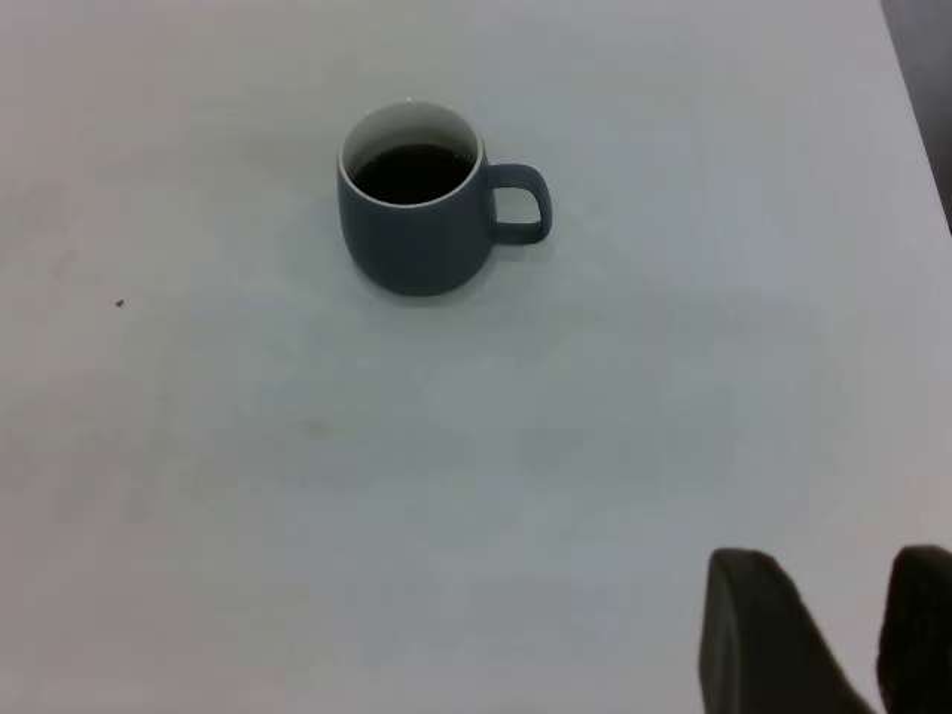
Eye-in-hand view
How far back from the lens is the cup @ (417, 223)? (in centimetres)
49.6
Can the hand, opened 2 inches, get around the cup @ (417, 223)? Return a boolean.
False
